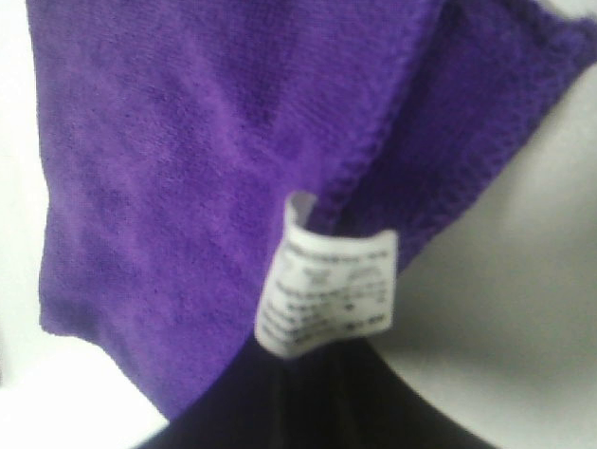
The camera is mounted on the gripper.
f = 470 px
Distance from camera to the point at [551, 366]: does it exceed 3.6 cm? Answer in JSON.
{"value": true}
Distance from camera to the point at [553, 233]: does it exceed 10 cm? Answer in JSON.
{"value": false}
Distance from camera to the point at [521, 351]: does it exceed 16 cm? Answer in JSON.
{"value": false}
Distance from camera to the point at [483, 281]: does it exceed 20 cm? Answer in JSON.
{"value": false}
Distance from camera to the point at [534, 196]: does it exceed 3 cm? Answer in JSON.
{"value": true}
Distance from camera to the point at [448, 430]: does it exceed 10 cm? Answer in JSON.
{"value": false}
